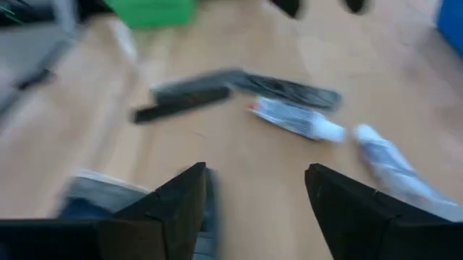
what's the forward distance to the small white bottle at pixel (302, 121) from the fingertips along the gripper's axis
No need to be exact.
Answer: approximately 12 cm
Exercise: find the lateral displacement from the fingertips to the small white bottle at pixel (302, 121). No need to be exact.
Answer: 6 cm right
